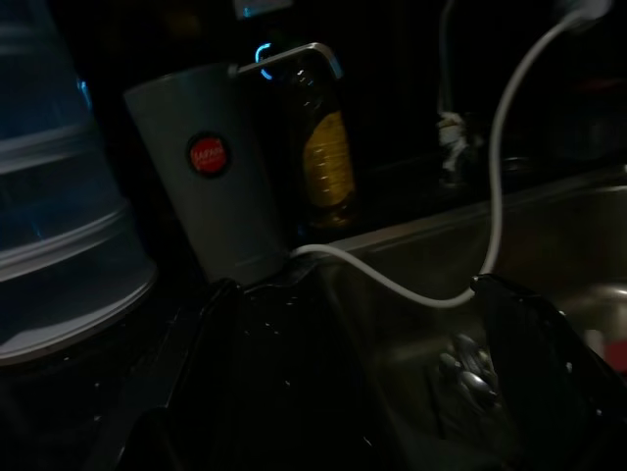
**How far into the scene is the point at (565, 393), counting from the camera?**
It's about 6.8 cm away.

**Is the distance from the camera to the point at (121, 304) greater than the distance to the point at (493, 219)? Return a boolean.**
false

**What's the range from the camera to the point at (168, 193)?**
I'd say 43.2 cm.

